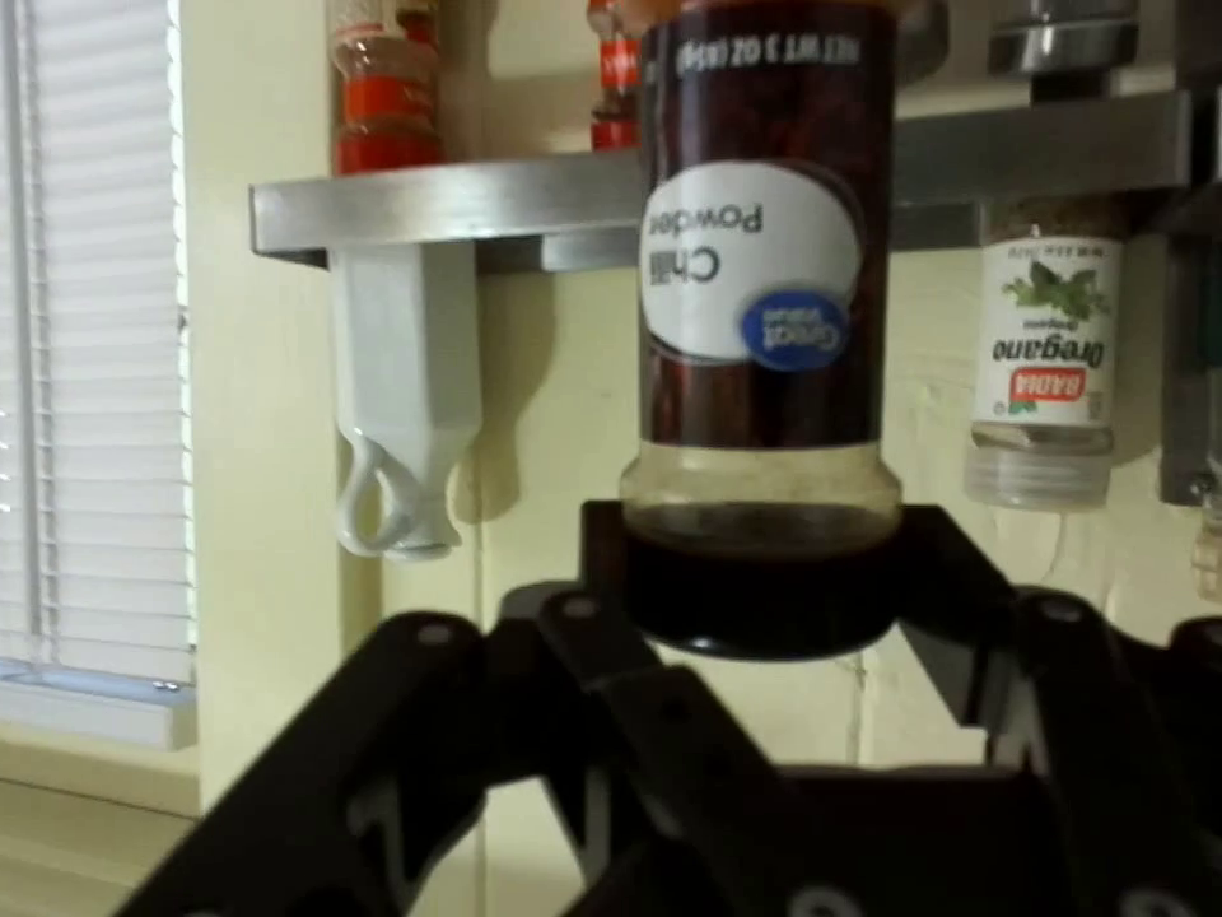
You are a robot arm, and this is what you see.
A lid slides in horizontally and hides the jar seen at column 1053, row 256 only after hiding the blue badge. From which side of the image does it enter: left or right?
Answer: left
To stop the blue badge from being pushed sideways into the jar, which side of the blue badge should a stopper go on, right or left, as the camera sees it?
Answer: right
